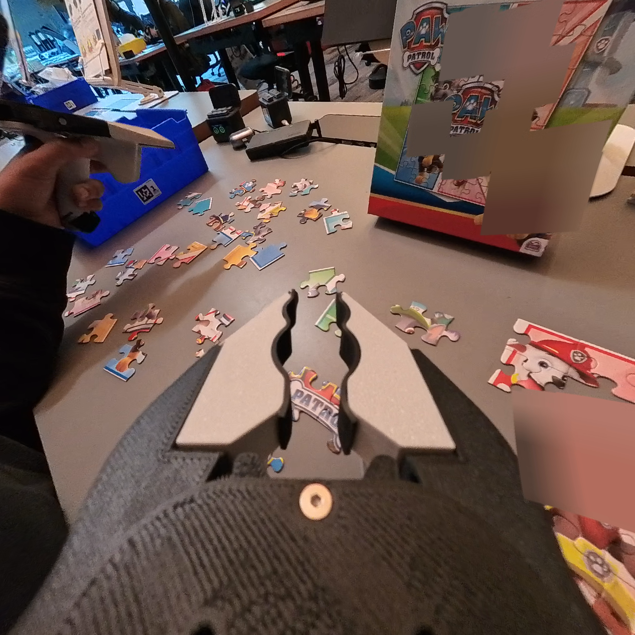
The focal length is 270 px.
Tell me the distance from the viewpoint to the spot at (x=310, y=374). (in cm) 23.3 cm
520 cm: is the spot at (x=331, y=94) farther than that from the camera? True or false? false
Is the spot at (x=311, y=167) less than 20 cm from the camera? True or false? false
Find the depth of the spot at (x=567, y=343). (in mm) 201 mm
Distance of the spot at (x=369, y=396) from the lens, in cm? 7.6 cm
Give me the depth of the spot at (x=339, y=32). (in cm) 31.8 cm
